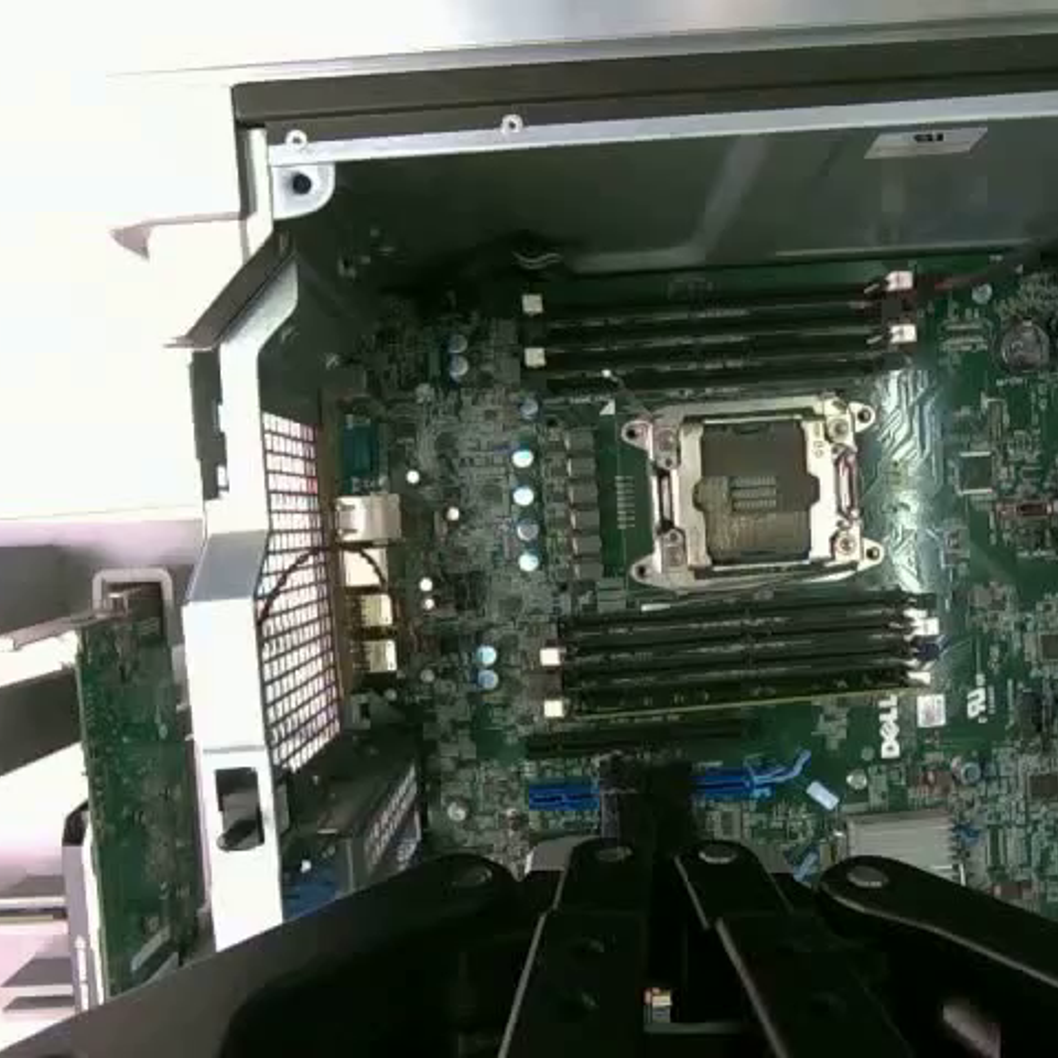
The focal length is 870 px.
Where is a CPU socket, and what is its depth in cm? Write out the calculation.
Location: (754, 479)
Edge pixels: (653, 499), (855, 486)
Span in pixels = sqrt((855 - 653)^2 + (499 - 486)^2) = 202 px
Real span: about 8.1 cm
Distance = focal length * real span / span in pixels = 870 * 8.1 / 202 = 34.9 cm
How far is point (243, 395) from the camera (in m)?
0.21
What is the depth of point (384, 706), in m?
0.34
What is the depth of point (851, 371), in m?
0.35
